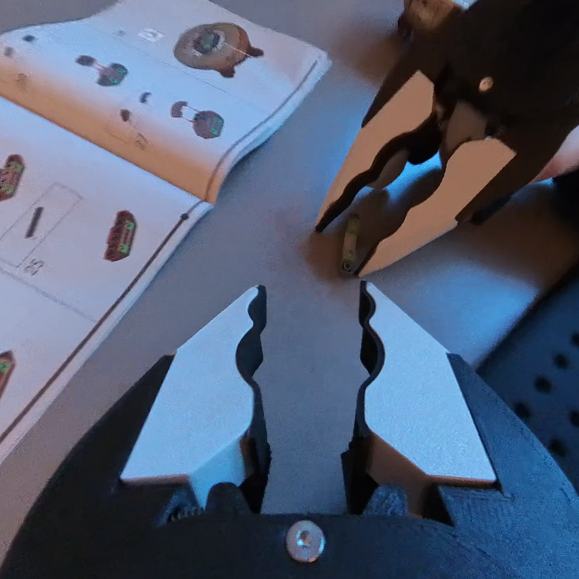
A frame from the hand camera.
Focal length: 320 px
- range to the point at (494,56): 16.3 cm
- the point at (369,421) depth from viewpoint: 7.0 cm
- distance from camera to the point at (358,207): 23.6 cm
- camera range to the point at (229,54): 29.4 cm
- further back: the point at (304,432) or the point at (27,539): The point at (304,432)
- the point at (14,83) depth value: 24.0 cm
